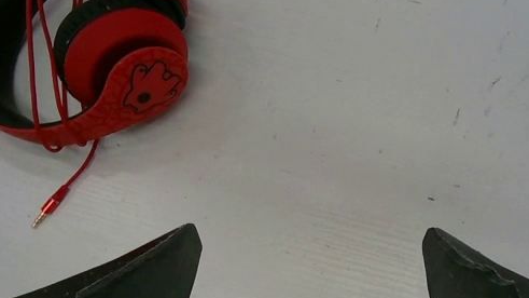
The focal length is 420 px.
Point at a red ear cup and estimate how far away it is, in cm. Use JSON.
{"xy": [110, 27], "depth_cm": 26.6}
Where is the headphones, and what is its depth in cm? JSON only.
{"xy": [117, 52], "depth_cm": 27.1}
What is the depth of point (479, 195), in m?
0.303
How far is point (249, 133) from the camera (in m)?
0.328
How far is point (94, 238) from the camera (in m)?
0.313
